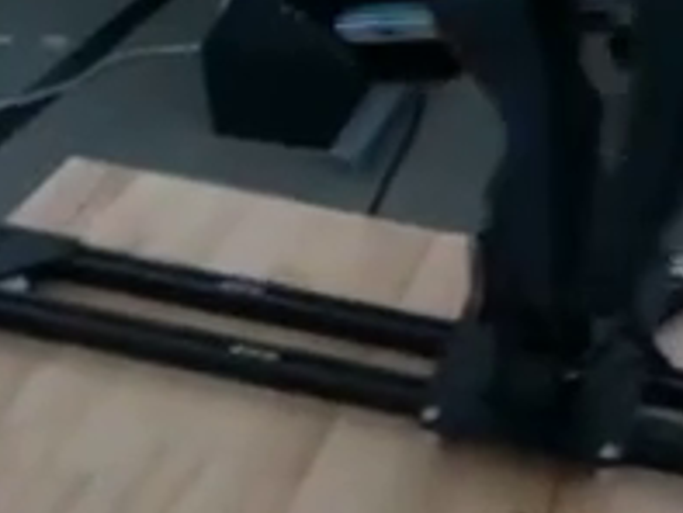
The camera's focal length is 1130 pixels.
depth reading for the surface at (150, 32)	2.9 metres.
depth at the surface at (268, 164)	2.5 metres.
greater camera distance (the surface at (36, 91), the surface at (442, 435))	The surface at (36, 91).
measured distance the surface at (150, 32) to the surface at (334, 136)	0.7 metres.
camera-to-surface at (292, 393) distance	0.7 metres.
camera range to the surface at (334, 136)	2.5 metres.
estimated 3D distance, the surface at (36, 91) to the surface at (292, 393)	2.1 metres.
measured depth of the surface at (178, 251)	0.8 metres.
